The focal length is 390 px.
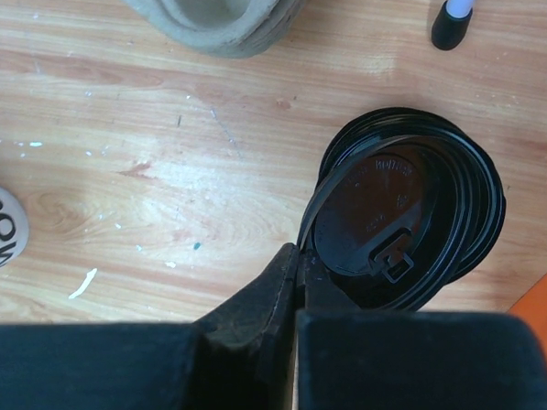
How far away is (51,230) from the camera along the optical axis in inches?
12.01

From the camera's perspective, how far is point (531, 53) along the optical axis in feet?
0.745

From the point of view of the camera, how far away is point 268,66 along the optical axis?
0.255 metres

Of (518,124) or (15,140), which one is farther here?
(15,140)

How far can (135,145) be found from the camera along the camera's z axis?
11.06 inches

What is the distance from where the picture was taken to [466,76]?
23.6 centimetres

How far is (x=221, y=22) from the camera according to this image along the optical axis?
0.190 metres

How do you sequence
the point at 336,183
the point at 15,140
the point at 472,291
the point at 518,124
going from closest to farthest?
the point at 336,183 < the point at 518,124 < the point at 472,291 < the point at 15,140

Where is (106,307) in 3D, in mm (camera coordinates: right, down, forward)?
(-126, 78, 312)

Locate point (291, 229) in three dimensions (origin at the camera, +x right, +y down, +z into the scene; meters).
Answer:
(0.014, 0.017, 0.276)

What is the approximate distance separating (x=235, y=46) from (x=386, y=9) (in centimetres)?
11.4

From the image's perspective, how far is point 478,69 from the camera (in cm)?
23.4

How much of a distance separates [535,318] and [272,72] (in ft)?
0.770

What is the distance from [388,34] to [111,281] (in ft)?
0.858

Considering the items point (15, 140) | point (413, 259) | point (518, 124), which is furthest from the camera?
point (15, 140)

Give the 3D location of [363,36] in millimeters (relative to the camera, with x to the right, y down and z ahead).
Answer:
(57, -106, 242)

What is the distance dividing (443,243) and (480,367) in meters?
0.160

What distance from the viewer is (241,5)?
20.6cm

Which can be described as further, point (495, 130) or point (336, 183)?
point (495, 130)

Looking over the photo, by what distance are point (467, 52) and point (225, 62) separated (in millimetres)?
154

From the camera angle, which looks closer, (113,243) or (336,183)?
(336,183)

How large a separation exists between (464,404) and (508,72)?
26.2 centimetres

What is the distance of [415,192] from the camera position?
17.2cm
